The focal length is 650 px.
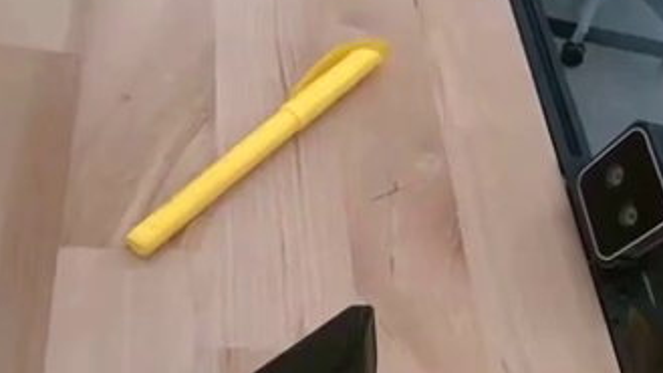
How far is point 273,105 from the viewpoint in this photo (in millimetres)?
268

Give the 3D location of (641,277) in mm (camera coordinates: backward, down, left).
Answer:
(-239, 35, -122)

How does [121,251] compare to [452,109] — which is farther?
[452,109]

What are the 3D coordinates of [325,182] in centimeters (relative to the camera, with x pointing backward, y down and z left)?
(-25.3, -0.1, 0.1)

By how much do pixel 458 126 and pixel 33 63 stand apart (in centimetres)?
16.3

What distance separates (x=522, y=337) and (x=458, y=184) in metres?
0.069

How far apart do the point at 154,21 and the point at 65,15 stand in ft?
0.100

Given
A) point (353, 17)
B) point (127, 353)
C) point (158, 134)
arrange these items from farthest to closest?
point (353, 17), point (158, 134), point (127, 353)

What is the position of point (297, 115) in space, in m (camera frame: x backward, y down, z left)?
(-0.255, -0.026, 0.012)

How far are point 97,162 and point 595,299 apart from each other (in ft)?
0.633

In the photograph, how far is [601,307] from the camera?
0.830 feet

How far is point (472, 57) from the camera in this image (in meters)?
0.314

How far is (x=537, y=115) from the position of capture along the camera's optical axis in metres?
0.303

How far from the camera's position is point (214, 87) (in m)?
0.266

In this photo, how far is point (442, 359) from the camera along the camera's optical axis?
0.733 feet

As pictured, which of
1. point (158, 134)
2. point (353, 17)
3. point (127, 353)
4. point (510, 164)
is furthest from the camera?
point (353, 17)

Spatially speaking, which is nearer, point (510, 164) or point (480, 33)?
point (510, 164)

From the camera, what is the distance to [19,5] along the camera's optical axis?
0.264m

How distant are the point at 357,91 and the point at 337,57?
0.053 ft

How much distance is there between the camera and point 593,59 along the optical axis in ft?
5.633

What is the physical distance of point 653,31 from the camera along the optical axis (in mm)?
1847

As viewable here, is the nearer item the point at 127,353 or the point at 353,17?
the point at 127,353

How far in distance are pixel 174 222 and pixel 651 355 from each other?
0.541 ft
